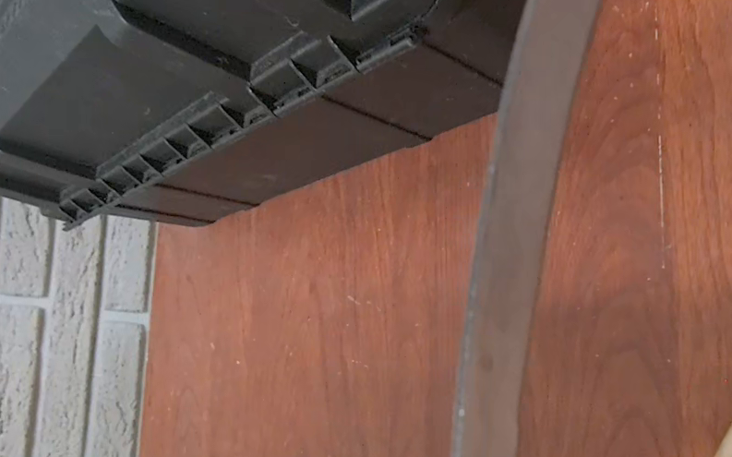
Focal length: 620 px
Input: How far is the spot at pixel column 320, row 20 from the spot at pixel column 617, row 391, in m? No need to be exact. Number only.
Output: 0.17
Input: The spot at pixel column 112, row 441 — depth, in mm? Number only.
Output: 680
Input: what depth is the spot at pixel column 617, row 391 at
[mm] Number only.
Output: 237
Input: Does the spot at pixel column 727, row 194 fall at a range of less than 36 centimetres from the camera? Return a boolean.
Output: true
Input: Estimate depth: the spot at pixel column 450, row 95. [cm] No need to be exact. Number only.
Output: 29
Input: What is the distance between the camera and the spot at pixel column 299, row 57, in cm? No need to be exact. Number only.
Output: 25
